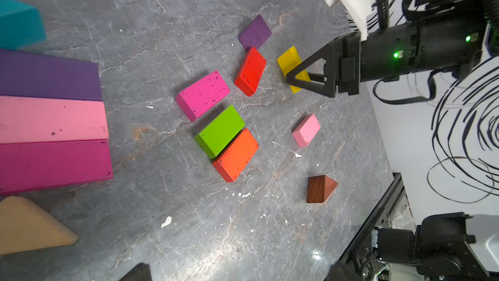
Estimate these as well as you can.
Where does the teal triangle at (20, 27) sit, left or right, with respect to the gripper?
Pretty sure it's left.
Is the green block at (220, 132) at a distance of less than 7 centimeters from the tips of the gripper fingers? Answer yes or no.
No
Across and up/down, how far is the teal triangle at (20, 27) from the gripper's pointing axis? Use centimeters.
Move the gripper 14.5 centimeters to the left and 10.7 centimeters up.
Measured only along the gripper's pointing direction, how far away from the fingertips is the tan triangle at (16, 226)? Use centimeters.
It's 1.7 centimeters.
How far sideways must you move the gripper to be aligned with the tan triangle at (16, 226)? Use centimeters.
Probably 12.2 centimeters to the left.
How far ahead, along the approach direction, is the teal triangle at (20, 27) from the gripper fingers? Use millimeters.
89 millimeters forward.
